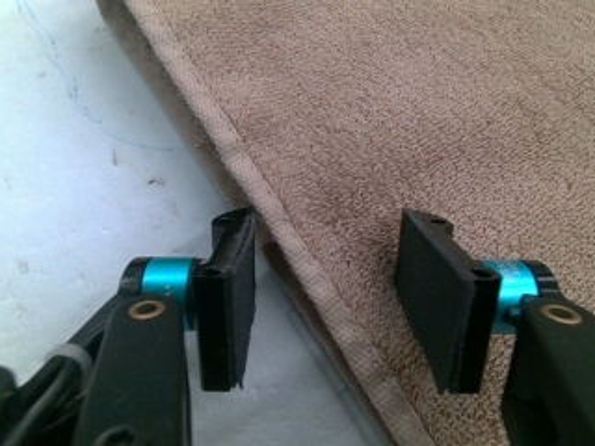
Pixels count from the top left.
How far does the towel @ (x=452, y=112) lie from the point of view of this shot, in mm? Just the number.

128

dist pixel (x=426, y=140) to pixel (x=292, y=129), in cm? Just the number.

4.0

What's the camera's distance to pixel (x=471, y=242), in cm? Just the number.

10.2

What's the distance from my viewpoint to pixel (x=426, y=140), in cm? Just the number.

11.9

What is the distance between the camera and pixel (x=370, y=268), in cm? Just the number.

9.6

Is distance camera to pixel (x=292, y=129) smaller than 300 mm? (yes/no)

Yes.

